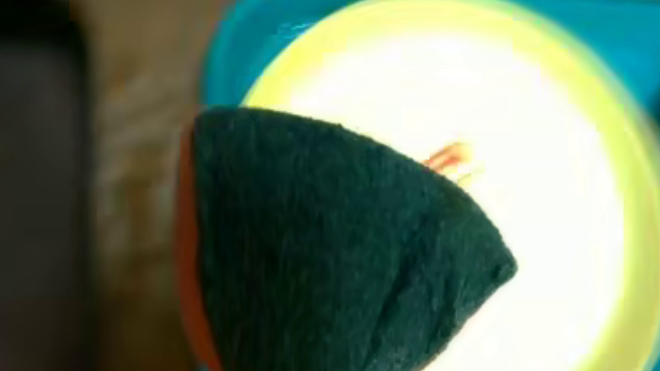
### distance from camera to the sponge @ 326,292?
6.5 cm

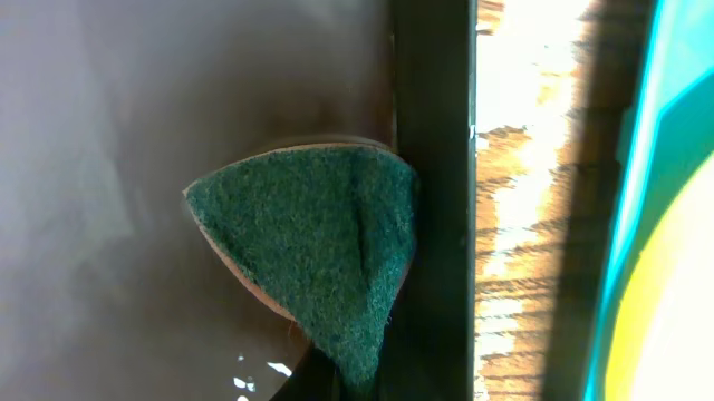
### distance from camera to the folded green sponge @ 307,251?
8.0 cm

